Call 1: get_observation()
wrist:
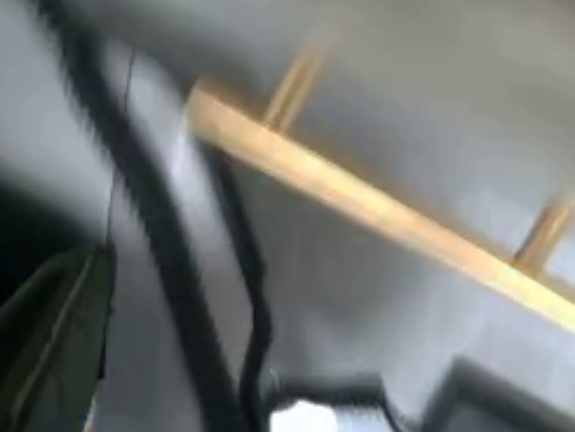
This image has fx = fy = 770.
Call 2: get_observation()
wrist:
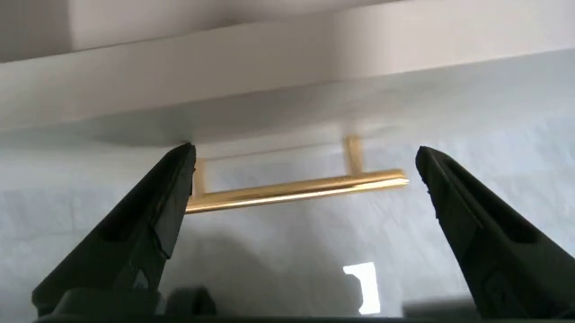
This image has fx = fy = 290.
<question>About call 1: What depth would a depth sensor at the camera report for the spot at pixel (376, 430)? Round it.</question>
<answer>~73 centimeters.</answer>
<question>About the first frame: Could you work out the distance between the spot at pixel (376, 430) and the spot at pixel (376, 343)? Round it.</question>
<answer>~9 centimeters.</answer>
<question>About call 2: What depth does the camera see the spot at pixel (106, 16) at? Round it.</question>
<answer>~27 centimeters.</answer>
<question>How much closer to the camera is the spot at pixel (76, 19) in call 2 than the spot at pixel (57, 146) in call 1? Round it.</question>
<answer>19 centimeters.</answer>
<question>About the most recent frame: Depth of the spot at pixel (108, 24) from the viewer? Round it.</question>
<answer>~27 centimeters.</answer>
